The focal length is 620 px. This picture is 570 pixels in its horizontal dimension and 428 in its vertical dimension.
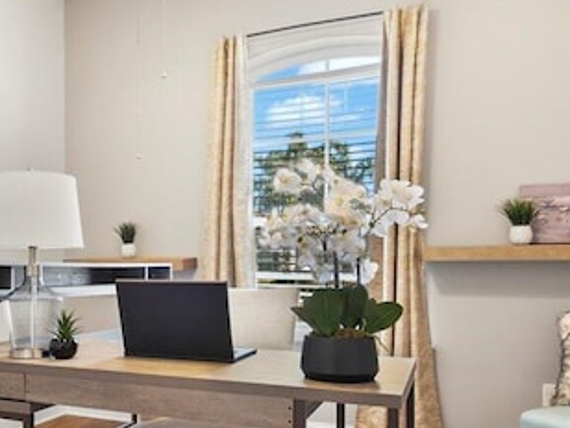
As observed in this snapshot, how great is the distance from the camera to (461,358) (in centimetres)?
354

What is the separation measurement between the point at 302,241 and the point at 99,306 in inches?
120

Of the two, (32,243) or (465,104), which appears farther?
(465,104)

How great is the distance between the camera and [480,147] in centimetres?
358

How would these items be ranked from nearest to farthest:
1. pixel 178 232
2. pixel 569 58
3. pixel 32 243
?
pixel 32 243 → pixel 569 58 → pixel 178 232

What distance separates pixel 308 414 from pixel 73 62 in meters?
3.70

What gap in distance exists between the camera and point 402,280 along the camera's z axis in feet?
11.6

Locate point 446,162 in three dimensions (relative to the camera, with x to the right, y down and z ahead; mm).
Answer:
(862, -276, 3615)

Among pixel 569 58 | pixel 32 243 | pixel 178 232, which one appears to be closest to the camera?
pixel 32 243

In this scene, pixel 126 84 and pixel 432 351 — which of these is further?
pixel 126 84

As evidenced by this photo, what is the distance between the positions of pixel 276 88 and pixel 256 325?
78.0 inches

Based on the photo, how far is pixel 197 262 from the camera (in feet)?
13.1

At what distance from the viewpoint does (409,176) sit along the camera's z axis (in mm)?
3555

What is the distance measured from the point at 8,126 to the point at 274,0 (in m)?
1.89

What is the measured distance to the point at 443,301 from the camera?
3574 millimetres

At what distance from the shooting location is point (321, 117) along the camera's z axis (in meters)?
3.93

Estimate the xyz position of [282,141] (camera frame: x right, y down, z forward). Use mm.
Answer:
(-34, -451, 3992)

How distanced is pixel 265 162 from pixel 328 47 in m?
0.78

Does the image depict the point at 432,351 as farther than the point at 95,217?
No

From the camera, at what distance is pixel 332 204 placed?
1565 millimetres

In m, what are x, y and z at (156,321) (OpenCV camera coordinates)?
(-0.38, 0.32, 1.79)

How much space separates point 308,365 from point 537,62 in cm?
258

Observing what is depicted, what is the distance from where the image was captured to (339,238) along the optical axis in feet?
5.13
